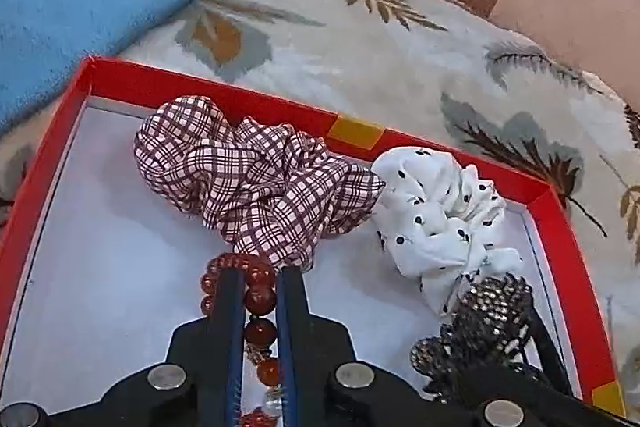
> If the image were mistakenly rotated 180 degrees, which side of centre would the red-rimmed tray near <8, 252> land on, right or left?
right
> Which side, right or left, should the arm veer to deliberately nudge the white dotted scrunchie near <444, 221>?
right
> If the plaid scrunchie near <257, 181> were nudged slightly to the left from the camera's view, would the plaid scrunchie near <257, 181> and the white dotted scrunchie near <444, 221> end up closer together or further apart?
further apart
